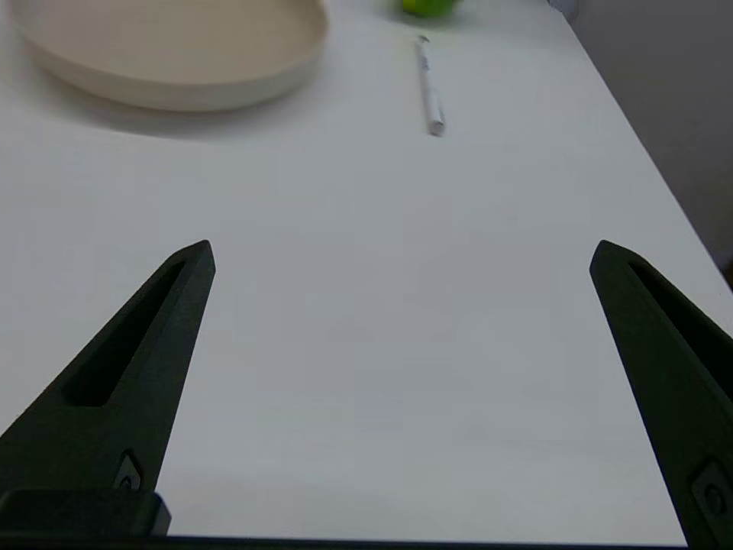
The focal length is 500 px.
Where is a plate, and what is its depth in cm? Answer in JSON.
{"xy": [170, 57], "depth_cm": 34.3}
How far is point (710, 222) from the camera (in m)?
0.688
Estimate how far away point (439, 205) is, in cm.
29.7
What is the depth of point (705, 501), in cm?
8.1
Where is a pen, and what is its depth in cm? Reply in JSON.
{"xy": [430, 87], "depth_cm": 38.2}
